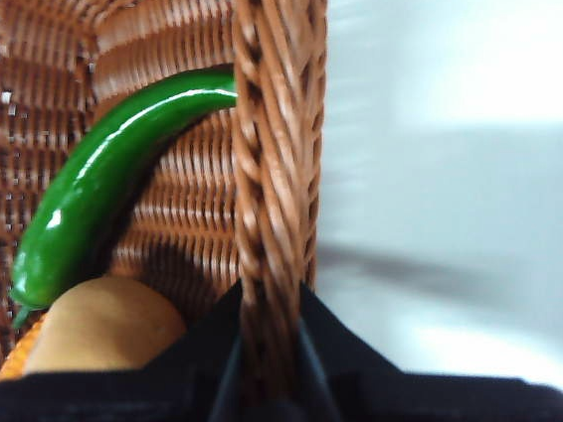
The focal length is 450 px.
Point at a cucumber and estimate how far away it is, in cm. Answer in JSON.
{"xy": [107, 197], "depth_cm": 17.9}
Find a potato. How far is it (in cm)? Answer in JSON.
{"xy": [107, 325], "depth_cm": 14.0}
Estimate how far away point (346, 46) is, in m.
0.196
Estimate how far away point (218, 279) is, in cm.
17.3
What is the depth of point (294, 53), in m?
0.096
